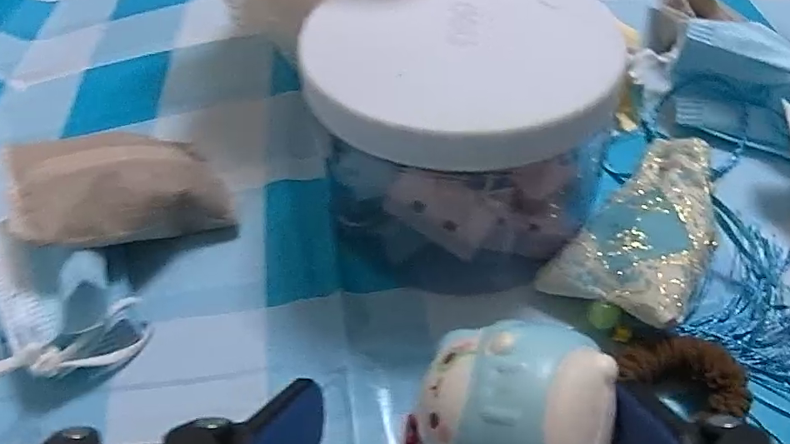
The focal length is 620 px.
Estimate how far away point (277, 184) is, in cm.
22.7
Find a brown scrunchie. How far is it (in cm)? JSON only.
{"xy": [700, 362], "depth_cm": 16.9}
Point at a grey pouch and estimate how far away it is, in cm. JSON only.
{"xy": [102, 190], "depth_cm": 17.9}
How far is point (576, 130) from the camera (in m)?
0.155
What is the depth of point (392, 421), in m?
0.171
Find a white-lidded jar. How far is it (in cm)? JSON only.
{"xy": [459, 84], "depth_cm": 15.7}
